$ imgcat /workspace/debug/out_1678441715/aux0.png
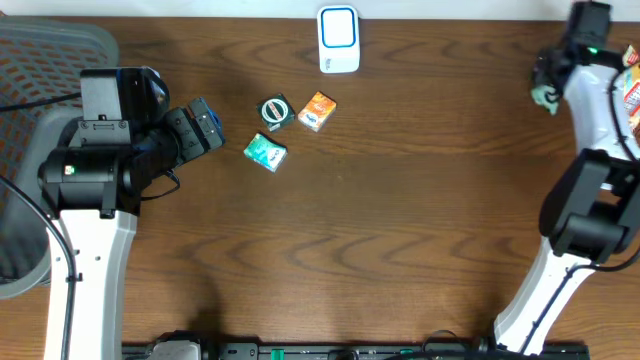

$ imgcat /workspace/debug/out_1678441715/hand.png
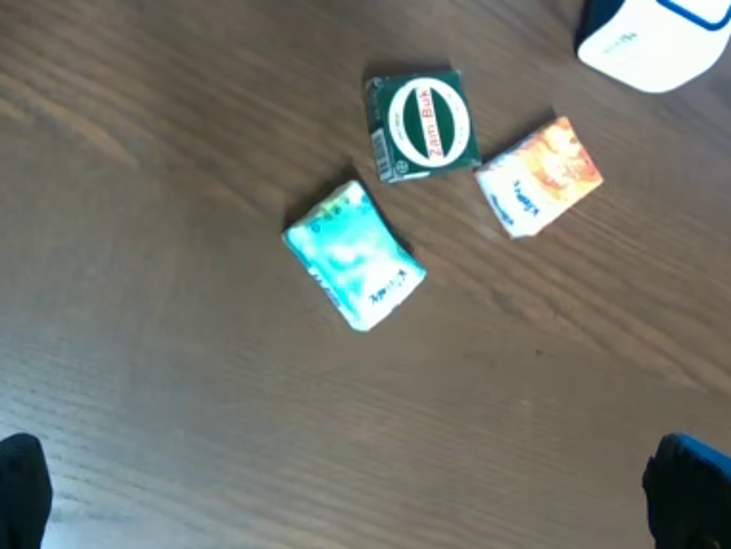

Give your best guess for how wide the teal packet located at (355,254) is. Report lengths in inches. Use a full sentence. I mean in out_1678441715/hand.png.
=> Measured across, the teal packet located at (355,254) comes to 2.0 inches.
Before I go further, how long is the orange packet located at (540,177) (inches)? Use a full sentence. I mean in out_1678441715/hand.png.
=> The overall length of the orange packet located at (540,177) works out to 3.1 inches.
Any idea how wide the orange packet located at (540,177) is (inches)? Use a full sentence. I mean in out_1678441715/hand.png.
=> From the image, the width of the orange packet located at (540,177) is estimated at 2.2 inches.
